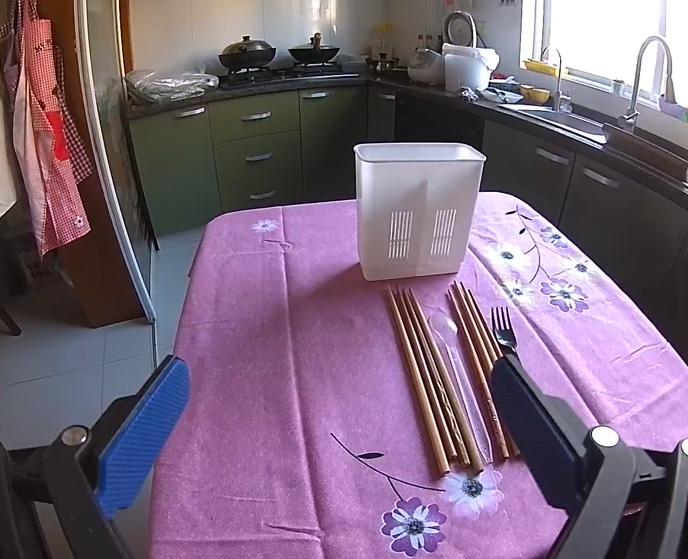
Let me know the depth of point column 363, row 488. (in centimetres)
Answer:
24.6 centimetres
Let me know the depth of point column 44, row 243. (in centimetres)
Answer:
88.9 centimetres
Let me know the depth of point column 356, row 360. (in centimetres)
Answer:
35.3 centimetres
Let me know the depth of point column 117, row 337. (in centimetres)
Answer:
130.8 centimetres
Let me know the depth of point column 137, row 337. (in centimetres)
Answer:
131.4 centimetres
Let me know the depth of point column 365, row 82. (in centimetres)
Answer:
177.4 centimetres
